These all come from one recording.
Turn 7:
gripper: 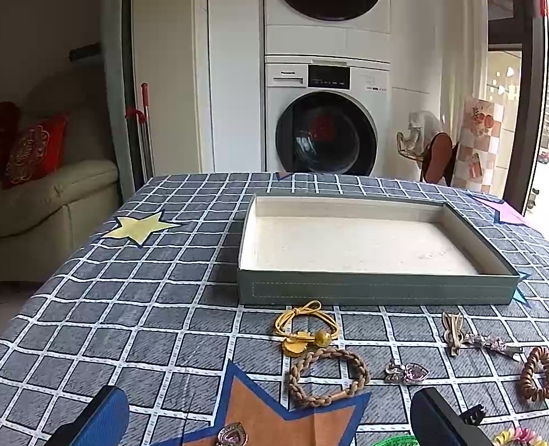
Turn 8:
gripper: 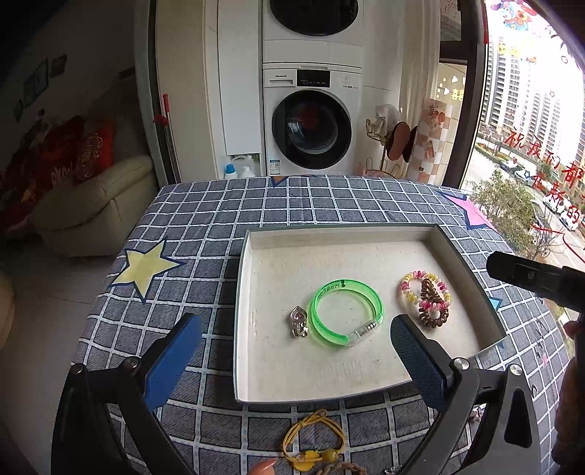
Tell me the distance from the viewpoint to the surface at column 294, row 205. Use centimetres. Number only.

39.8

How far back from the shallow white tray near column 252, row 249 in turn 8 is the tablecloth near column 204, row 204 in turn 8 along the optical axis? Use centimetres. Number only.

10.3

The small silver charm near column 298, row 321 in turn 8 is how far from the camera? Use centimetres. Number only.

21.8

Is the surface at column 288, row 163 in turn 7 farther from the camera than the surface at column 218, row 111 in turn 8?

Yes

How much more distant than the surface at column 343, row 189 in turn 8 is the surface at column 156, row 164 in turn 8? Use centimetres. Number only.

60.3

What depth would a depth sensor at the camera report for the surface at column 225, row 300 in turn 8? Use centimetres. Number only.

24.9

